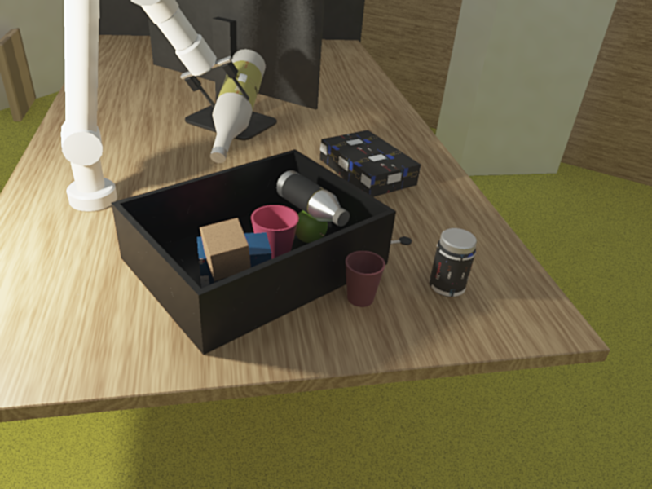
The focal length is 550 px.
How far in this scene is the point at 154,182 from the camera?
1.254 m

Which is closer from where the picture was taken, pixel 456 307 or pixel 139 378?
pixel 139 378

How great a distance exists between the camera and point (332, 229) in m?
1.140

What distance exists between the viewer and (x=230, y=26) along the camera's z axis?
137.3cm

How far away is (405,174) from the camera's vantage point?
4.212 feet

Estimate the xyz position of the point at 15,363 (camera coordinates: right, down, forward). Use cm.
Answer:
(-45.2, 17.4, 79.9)

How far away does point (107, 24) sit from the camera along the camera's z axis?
213.9cm

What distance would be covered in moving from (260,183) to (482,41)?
1929 millimetres

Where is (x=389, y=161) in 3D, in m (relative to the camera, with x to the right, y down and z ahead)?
(0.149, -0.195, 1.294)

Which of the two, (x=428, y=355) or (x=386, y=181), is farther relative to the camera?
(x=386, y=181)

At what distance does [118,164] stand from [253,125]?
0.387 meters

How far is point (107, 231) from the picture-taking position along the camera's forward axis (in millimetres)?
1083

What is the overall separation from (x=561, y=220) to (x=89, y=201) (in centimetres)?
225.6

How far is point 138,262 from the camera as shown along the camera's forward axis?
0.936 m

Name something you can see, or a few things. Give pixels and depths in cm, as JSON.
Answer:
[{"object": "box", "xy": [369, 162], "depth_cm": 128.3}, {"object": "bottle", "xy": [235, 103], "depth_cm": 112.8}, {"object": "cup", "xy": [276, 222], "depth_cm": 106.5}, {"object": "jar", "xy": [452, 262], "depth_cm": 94.3}]

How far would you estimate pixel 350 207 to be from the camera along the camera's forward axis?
1.075 meters

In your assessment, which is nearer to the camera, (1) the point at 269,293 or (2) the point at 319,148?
(1) the point at 269,293

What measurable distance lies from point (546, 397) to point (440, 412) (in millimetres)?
366
